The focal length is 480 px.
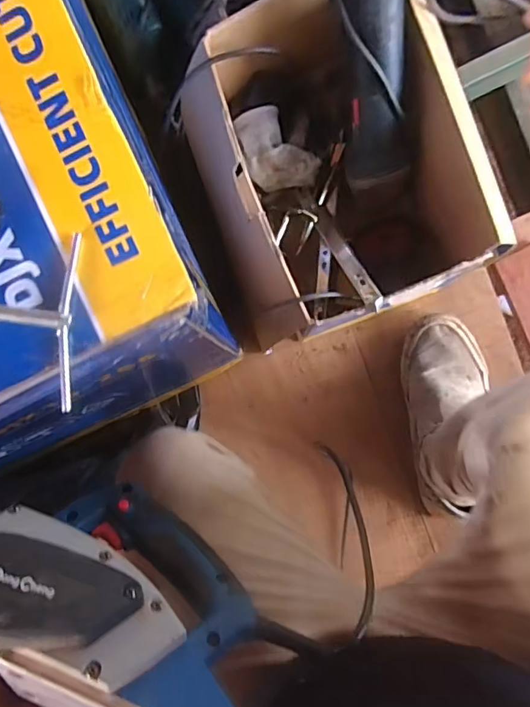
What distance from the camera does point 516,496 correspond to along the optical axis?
0.337m

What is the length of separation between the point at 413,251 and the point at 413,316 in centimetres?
9.0

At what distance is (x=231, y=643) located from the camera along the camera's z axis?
0.282 meters

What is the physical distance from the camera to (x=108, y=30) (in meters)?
0.730

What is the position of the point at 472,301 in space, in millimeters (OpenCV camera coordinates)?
(280, -58, 745)

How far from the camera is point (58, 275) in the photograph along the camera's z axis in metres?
0.306

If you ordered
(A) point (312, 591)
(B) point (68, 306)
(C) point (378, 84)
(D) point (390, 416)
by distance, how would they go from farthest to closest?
(D) point (390, 416), (C) point (378, 84), (A) point (312, 591), (B) point (68, 306)

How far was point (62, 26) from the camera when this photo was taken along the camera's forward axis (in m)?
0.328

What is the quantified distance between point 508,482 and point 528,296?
0.466 metres

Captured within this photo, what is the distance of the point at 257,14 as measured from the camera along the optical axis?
24.06 inches

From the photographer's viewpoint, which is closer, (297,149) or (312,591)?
(312,591)

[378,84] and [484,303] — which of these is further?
[484,303]

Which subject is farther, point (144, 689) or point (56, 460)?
point (56, 460)

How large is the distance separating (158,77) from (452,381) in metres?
0.576

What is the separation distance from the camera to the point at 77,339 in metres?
0.301

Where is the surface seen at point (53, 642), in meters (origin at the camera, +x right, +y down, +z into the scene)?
(-0.111, 0.151, 0.217)

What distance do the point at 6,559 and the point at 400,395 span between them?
601mm

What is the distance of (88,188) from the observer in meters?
0.315

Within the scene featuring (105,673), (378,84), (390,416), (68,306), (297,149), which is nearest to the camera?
(105,673)

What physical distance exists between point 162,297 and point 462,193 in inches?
16.50

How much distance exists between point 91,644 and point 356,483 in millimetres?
552

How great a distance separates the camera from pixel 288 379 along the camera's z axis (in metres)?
0.733

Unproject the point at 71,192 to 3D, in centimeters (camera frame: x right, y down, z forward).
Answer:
(-12.4, -9.6, 31.3)
